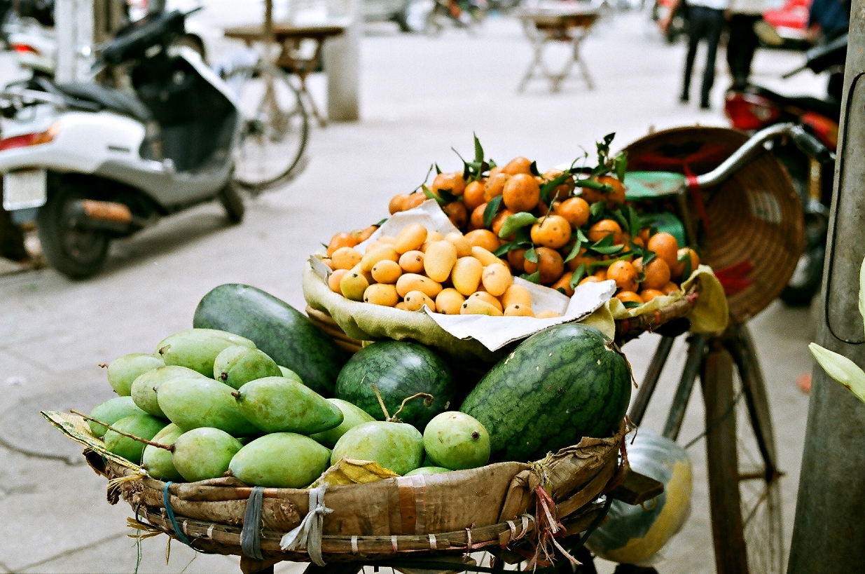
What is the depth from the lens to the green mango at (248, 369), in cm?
250.1
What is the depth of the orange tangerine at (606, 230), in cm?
295.9
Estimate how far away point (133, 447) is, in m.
2.504
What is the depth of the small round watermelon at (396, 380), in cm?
264.4
